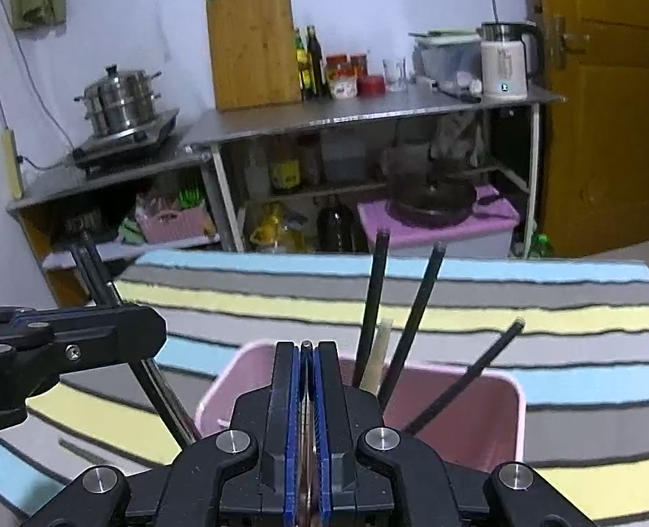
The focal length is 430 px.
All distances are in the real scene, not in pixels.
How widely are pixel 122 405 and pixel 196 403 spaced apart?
79 mm

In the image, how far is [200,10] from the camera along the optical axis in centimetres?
132.7

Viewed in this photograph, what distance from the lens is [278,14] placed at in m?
1.313

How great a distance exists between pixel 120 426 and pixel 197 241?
97.5cm

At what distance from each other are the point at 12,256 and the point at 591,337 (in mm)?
1512

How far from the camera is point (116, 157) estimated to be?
115.9 centimetres

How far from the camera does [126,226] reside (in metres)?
1.293

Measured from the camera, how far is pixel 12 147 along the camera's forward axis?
1076 millimetres

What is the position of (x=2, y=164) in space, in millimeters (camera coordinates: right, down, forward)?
(-1058, -319, 1095)

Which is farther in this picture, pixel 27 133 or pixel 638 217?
pixel 638 217

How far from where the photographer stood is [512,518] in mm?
57

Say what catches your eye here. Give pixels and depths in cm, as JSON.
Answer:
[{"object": "pink basket", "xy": [485, 422], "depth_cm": 19.2}, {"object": "striped tablecloth", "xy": [582, 324], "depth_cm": 38.4}, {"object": "cutting board", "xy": [252, 53], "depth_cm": 138.0}, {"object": "steamer pot", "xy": [123, 101], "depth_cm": 117.4}]

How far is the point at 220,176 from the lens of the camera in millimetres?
1203

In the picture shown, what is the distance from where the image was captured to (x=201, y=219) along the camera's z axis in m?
1.256

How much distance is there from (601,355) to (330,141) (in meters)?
1.306

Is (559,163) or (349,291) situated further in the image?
(559,163)

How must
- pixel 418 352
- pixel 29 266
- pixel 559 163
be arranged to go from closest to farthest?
pixel 418 352 → pixel 29 266 → pixel 559 163

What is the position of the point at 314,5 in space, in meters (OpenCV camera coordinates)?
(-0.026, -0.930, 1.354)
